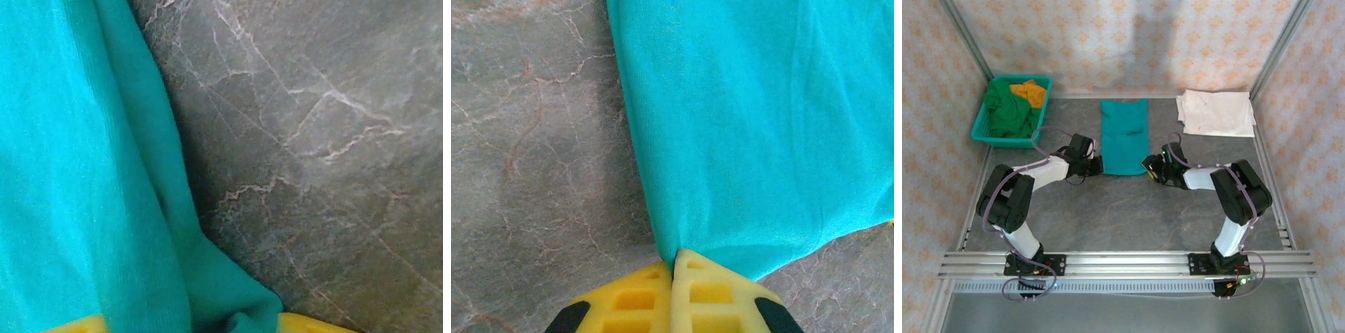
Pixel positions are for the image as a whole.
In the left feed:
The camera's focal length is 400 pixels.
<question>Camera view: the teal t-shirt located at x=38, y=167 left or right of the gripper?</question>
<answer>left</answer>
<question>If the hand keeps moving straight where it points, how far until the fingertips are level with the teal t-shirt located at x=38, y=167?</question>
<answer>approx. 7.1 cm</answer>
